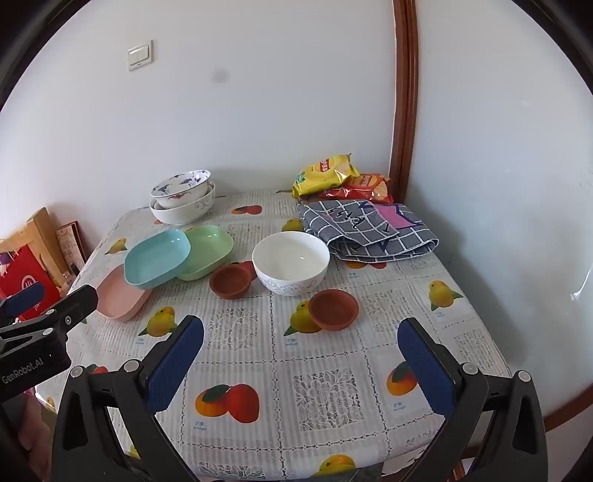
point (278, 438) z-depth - 19.6 centimetres
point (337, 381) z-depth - 25.3 centimetres
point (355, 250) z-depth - 42.2 centimetres
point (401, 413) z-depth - 21.0 centimetres
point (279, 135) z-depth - 61.7 centimetres
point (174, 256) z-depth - 39.7 centimetres
